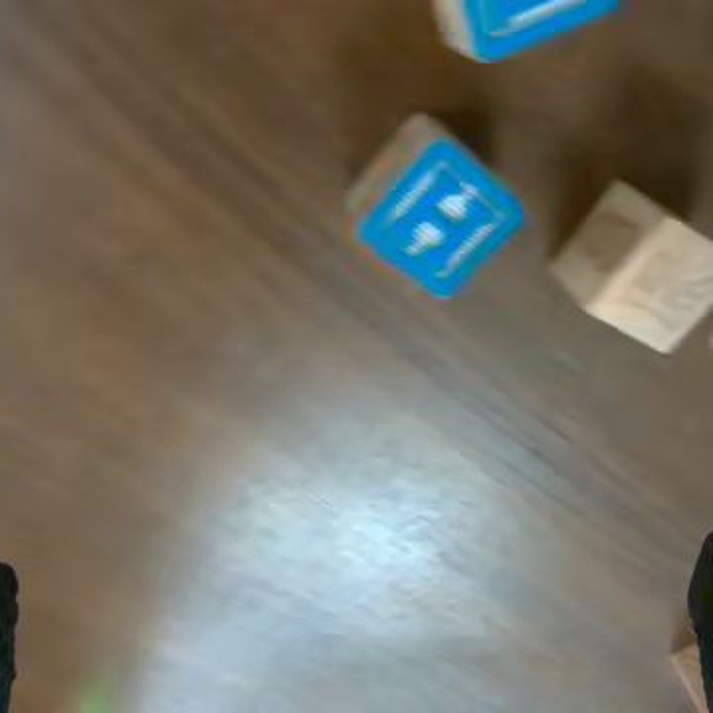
Input: Which side of the fingers is the plain wooden block at pixel (646, 268) on, and how far over, in inches? Answer in a sentence.
Output: The off-center distance of the plain wooden block at pixel (646, 268) from the gripper centerline is 3.1 inches right.
Input: How far in front of the tool tip does the plain wooden block at pixel (646, 268) sit along the gripper's pointing direction, ignoring sideways offset, in inches? Answer in a sentence.
Output: To be level with the plain wooden block at pixel (646, 268), the gripper must still advance 3.3 inches.
